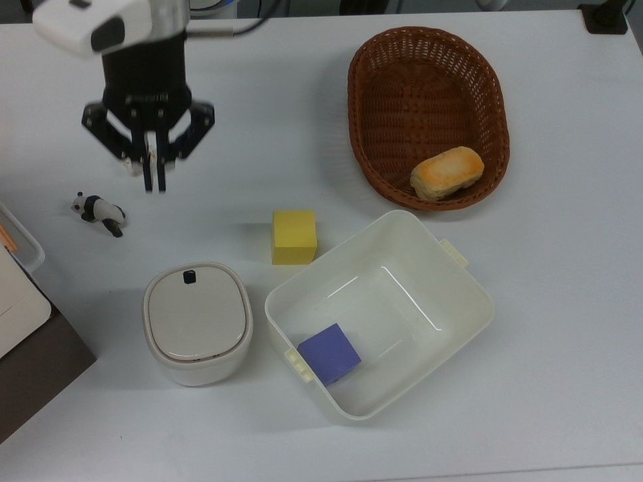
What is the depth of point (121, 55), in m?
0.508
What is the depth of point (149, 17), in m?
0.477
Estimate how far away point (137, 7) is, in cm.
46.6
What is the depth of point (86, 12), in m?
0.459
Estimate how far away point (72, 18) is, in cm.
45.7
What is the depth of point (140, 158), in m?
0.607
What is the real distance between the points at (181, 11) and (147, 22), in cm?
3.5
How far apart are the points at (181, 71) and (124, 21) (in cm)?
8.5
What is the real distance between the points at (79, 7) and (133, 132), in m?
0.141
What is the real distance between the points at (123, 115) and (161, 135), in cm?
4.1
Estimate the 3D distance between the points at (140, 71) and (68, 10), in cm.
7.7
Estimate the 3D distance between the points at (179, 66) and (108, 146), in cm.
11.6
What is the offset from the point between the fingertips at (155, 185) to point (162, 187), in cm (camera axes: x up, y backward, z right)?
-0.3, 1.1, 1.0
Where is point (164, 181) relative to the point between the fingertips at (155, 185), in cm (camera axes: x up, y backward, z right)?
0.3, 1.1, 1.2
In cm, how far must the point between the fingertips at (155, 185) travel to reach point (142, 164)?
3.8
